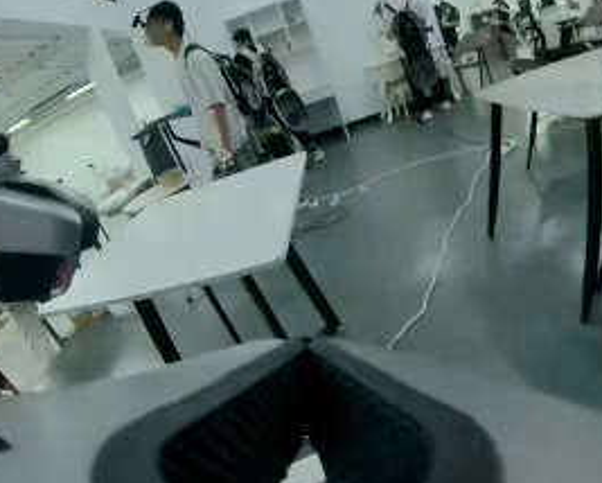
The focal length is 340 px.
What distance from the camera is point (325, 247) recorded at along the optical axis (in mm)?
2068

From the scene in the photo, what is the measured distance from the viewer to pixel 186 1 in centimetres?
327.9

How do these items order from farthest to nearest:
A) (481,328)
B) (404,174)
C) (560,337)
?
(404,174) > (481,328) > (560,337)

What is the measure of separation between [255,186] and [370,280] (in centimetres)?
81.7

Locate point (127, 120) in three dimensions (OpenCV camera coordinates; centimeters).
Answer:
(-200.1, -130.7, 345.9)

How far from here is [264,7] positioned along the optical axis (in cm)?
336.1

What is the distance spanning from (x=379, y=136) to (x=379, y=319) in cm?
255.3

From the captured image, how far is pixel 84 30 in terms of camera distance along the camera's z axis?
9.506ft

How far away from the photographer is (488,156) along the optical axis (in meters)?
2.190

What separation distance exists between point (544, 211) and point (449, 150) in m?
1.179

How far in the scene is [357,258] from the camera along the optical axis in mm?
1847

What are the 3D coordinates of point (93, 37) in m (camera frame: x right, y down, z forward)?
(-2.359, -2.161, 2.993)

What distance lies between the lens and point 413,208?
2030 millimetres

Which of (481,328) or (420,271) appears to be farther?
(420,271)

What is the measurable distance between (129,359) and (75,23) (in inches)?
124.93

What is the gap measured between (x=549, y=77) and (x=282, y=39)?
10.952 feet

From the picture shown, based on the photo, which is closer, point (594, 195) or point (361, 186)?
point (594, 195)

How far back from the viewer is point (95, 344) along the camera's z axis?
2.198m

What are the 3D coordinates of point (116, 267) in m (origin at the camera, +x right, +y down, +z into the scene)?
(-0.540, 0.091, 0.945)

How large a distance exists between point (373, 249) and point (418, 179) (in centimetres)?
79.3

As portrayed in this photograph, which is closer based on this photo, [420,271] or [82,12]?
[420,271]

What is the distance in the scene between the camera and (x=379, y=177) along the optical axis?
102.20 inches

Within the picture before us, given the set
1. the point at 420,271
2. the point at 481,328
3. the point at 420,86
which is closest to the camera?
the point at 481,328
